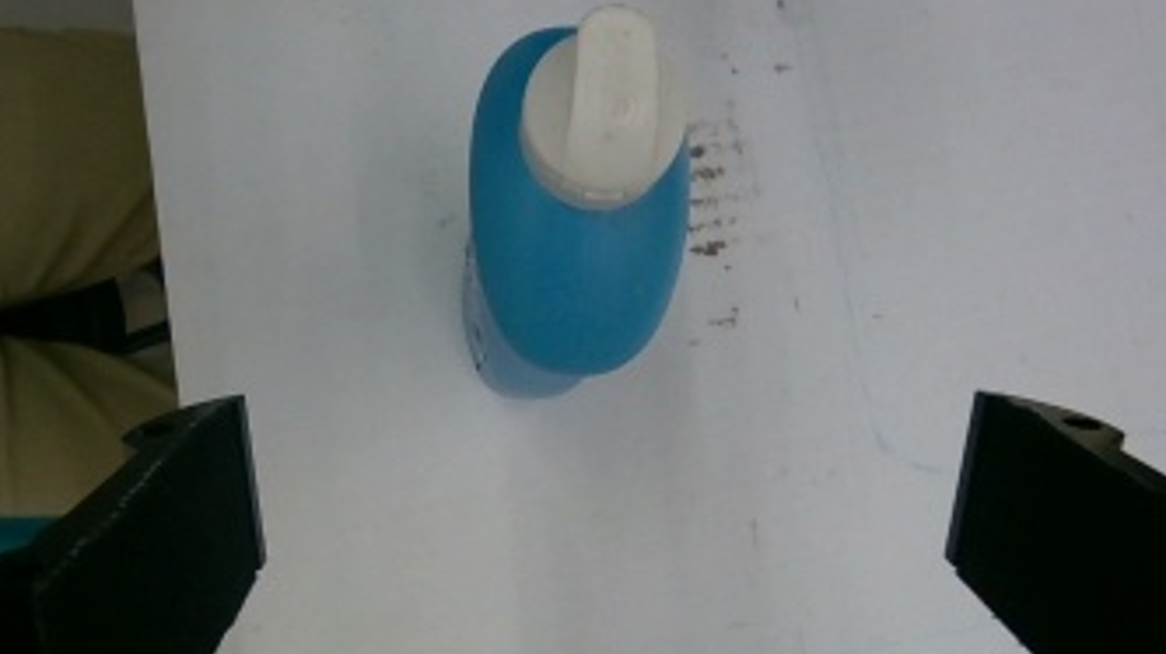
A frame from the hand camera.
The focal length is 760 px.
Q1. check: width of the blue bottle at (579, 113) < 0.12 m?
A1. Yep

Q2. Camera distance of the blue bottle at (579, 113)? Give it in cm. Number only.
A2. 14

